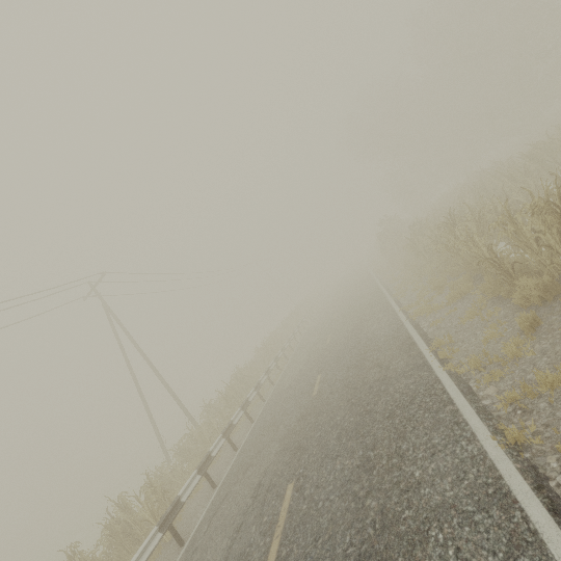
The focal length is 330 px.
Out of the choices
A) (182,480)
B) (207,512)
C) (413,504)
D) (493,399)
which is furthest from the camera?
(182,480)

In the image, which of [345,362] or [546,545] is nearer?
[546,545]

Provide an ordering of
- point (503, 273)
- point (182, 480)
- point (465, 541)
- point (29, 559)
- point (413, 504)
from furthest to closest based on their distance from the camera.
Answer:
point (29, 559), point (182, 480), point (503, 273), point (413, 504), point (465, 541)

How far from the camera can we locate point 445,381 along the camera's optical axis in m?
6.50

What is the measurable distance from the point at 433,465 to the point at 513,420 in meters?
1.23

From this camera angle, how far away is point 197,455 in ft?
50.0

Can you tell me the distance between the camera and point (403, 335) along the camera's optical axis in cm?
1030

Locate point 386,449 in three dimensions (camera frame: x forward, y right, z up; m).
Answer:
(5.79, 1.74, -2.78)

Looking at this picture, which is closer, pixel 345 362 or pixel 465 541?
pixel 465 541

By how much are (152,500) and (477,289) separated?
1126 cm

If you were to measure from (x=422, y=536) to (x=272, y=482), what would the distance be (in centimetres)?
437

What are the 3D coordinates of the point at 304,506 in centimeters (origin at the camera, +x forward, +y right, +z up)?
(592, 39, -383)

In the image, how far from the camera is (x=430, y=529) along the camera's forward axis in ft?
13.0

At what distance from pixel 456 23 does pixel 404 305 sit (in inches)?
1289

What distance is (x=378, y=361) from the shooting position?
31.8ft

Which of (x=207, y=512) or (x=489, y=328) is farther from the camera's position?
(x=207, y=512)

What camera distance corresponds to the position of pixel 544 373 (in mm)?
4847

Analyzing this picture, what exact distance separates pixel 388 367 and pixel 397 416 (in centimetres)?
245

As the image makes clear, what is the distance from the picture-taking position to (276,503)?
21.9 feet

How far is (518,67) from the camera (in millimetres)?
29225

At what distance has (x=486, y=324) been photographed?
302 inches

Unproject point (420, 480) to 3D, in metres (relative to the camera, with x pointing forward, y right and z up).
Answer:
(4.70, 1.84, -2.64)
